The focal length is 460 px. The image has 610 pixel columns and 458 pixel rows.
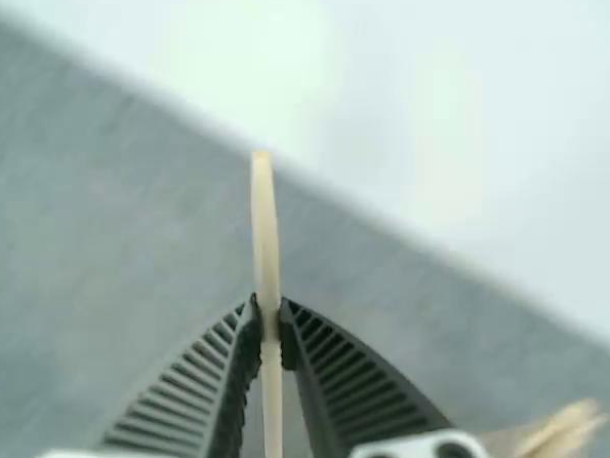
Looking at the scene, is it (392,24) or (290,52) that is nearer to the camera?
(392,24)

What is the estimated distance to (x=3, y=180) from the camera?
0.347m

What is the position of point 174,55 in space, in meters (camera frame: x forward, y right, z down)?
(0.403, -0.113, -0.149)

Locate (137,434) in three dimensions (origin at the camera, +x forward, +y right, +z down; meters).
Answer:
(0.081, -0.029, 0.036)

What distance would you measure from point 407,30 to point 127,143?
0.248 meters

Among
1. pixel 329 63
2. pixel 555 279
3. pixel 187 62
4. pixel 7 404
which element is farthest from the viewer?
pixel 555 279

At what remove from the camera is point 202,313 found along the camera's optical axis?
371mm

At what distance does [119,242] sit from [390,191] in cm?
26.0

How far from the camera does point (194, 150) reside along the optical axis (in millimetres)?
432

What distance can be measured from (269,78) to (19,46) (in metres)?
0.217

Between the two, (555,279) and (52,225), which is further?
(555,279)

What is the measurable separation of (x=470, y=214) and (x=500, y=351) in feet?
0.507

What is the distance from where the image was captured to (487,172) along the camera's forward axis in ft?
1.381

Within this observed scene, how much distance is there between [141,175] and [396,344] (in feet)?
0.916

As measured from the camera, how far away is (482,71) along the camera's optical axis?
345 mm

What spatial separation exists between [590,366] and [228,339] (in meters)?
0.580

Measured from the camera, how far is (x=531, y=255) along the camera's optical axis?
49.2 cm

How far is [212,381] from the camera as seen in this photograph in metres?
0.094

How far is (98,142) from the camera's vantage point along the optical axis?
0.394m

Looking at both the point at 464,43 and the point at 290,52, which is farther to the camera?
the point at 290,52

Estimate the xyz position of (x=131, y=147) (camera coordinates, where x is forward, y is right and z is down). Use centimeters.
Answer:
(40.5, -15.1, -7.1)

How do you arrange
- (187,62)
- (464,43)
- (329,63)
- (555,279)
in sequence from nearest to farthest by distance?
(464,43) < (329,63) < (187,62) < (555,279)

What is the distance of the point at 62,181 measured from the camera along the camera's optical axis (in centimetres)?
36.6
